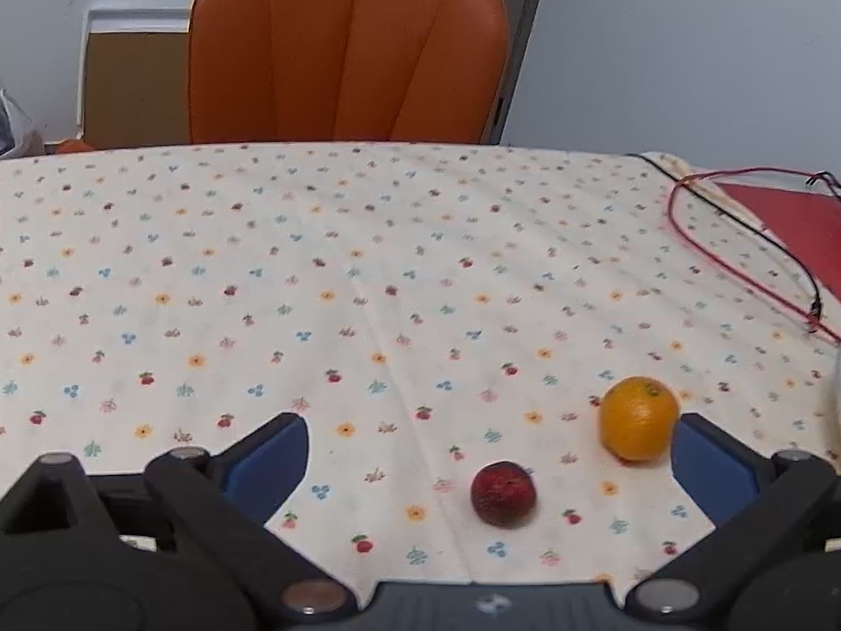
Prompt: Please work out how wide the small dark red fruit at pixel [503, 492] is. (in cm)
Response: roughly 2.7 centimeters

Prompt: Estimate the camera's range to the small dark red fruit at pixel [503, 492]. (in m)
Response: The camera is 0.226 meters from the small dark red fruit at pixel [503, 492].

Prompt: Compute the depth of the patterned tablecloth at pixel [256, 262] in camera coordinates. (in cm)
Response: About 32.8 centimeters from the camera.

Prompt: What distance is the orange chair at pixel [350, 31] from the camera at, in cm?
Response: About 88.6 centimeters from the camera.

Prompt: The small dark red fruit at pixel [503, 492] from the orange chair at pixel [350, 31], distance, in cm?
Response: Around 84.4 centimeters, point to point.

